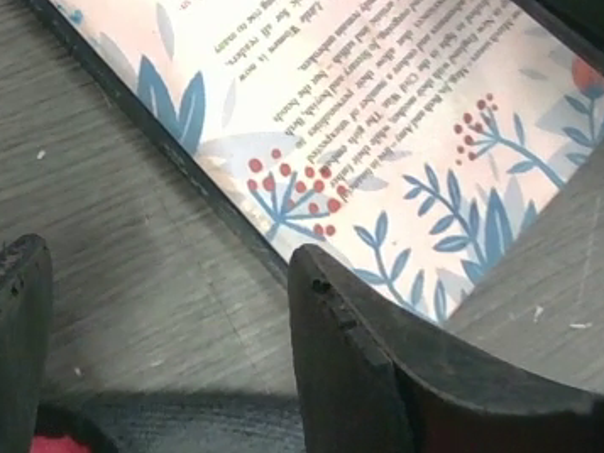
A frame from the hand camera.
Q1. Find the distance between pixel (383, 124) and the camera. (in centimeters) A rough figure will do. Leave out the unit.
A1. 20

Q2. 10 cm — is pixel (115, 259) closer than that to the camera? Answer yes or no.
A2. no

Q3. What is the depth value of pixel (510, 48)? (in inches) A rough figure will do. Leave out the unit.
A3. 8

